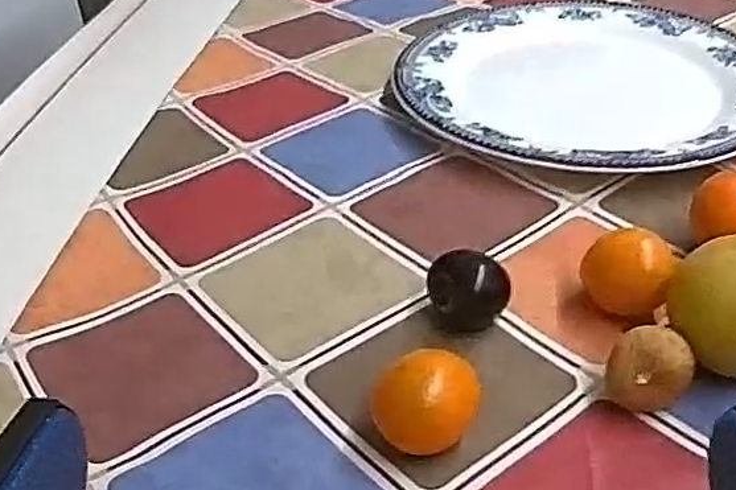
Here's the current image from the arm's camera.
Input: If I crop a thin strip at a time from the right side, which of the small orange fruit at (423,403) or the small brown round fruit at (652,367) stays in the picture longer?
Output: The small orange fruit
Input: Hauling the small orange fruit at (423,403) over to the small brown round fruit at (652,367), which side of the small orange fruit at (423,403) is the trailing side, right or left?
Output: Left
